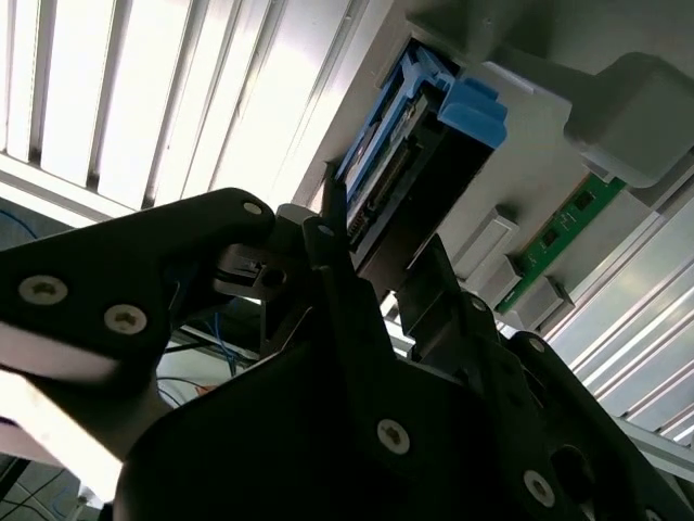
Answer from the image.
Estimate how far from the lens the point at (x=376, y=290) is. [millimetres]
Approximately 138 millimetres.
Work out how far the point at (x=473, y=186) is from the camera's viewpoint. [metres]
That's 0.268 metres.
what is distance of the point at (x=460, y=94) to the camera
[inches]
Approximately 4.0 inches.
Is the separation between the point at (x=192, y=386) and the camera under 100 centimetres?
Nope.
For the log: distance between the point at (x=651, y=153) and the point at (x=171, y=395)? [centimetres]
~157.6 centimetres
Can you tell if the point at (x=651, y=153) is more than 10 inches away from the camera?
Nope.
